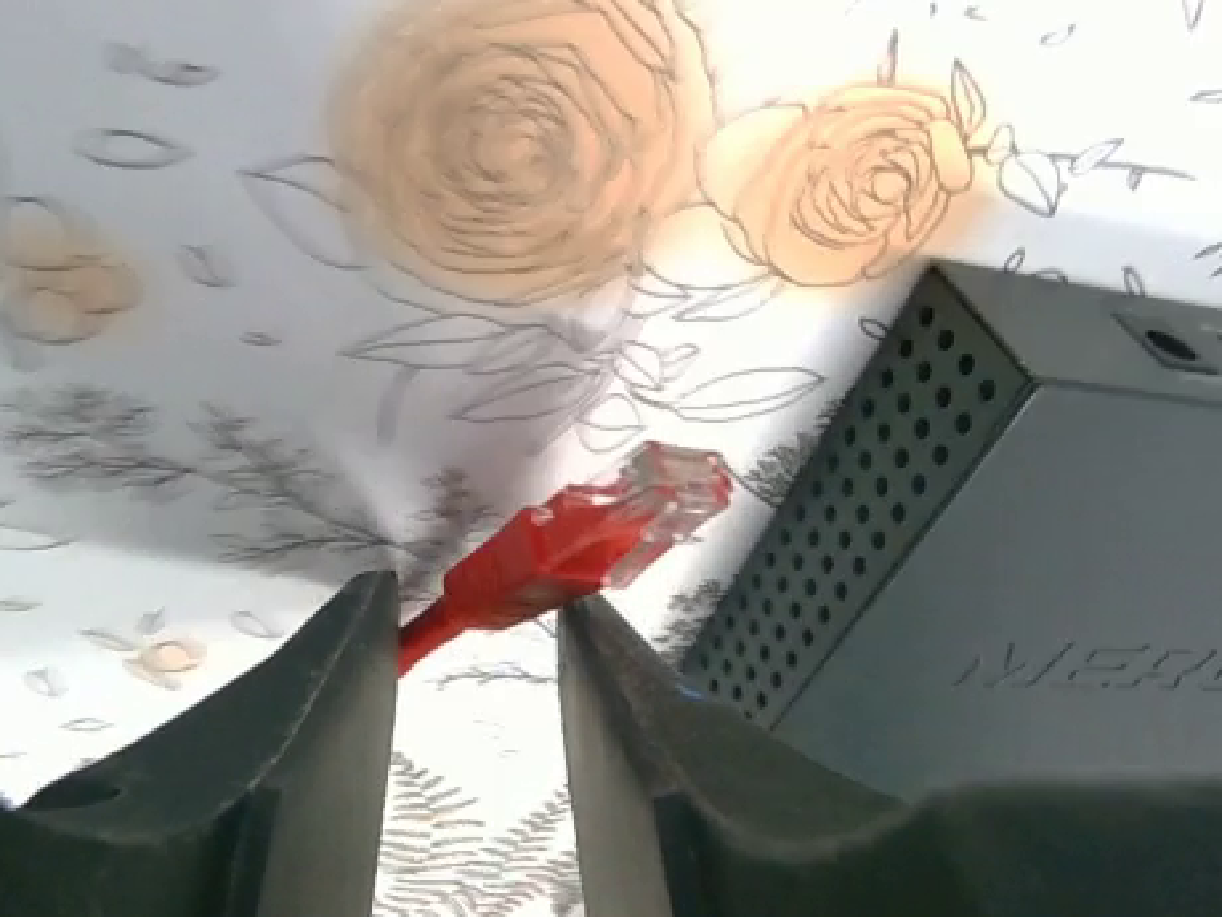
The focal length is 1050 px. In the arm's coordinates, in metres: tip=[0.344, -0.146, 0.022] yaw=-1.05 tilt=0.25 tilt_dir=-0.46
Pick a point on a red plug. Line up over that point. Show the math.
Red plug: pixel (591, 527)
Going straight down, the gripper lands at: (474, 603)
Error right in the picture ≈ 0.011 m
Error up in the picture ≈ 0.026 m
Picture right, in the arm's axes = (cos(yaw), sin(yaw)) = (cos(-1.05), sin(-1.05)) = (0.498, -0.867)
Picture up, in the arm's axes = (-sin(yaw), cos(yaw)) = (0.867, 0.498)
Move = error right × picture right + error up × picture up = 0.011 × (0.498, -0.867) + 0.026 × (0.867, 0.498) = (0.028, 0.003) m
Goal = tip + move = (0.344, -0.146) + (0.028, 0.003) = (0.372, -0.143) m
Distance to move = √(0.028² + 0.003²) = 0.028 m
Lined up before moving (within 0.02 m)? 0.028 ≥ 0.02, so no
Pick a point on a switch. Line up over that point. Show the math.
Switch: pixel (1063, 588)
Going straight down, the gripper lands at: (474, 603)
Error right in the picture ≈ 0.077 m
Error up in the picture ≈ 0.008 m
Picture right, in the arm's axes = (cos(yaw), sin(yaw)) = (cos(-1.05), sin(-1.05)) = (0.498, -0.867)
Picture up, in the arm's axes = (-sin(yaw), cos(yaw)) = (0.867, 0.498)
Move = error right × picture right + error up × picture up = 0.077 × (0.498, -0.867) + 0.008 × (0.867, 0.498) = (0.045, -0.063) m
Goal = tip + move = (0.344, -0.146) + (0.045, -0.063) = (0.389, -0.209) m
Distance to move = √(0.045² + (-0.063)²) = 0.077 m
Lined up before moving (within 0.02 m)? 0.077 ≥ 0.02, so no
